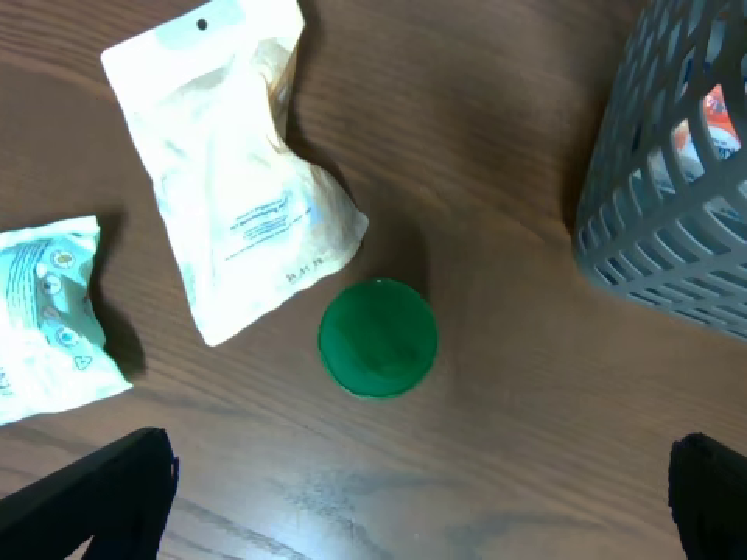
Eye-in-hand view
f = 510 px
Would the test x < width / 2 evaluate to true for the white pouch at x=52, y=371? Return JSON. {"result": "yes"}
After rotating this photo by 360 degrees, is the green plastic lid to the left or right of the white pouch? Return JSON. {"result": "right"}
